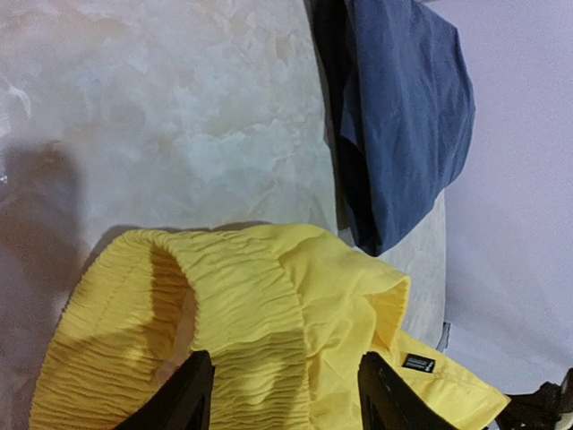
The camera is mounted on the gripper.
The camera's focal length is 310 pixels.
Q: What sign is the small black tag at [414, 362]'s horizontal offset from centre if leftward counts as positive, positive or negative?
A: Negative.
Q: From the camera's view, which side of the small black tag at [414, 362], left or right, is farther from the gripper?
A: Right.
